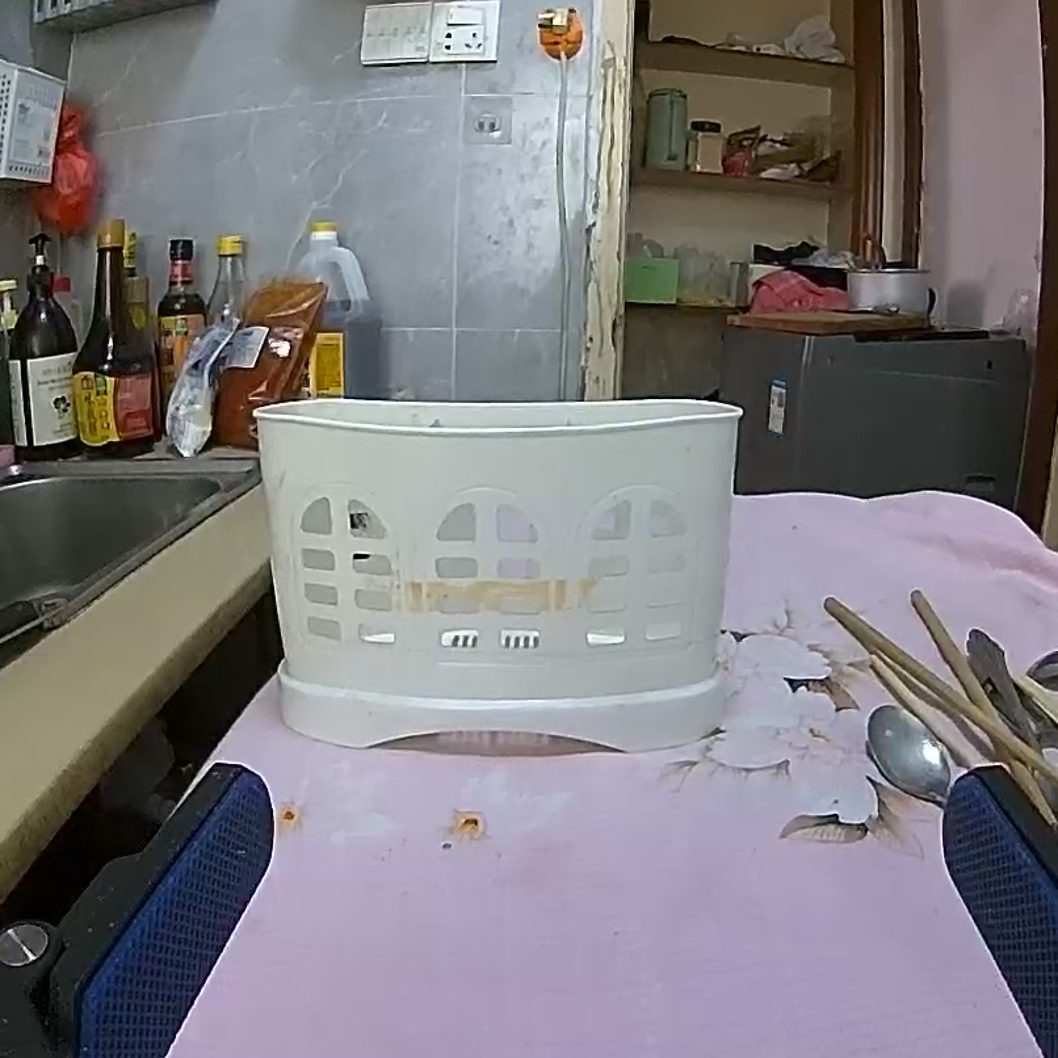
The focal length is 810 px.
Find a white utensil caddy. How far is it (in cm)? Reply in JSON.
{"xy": [499, 576], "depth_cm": 28.2}
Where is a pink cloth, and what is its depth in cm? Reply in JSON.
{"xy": [597, 1036], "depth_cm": 17.4}
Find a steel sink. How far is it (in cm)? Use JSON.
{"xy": [46, 537], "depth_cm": 70.5}
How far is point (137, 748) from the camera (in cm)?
32.3
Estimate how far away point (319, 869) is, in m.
0.23
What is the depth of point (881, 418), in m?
1.37
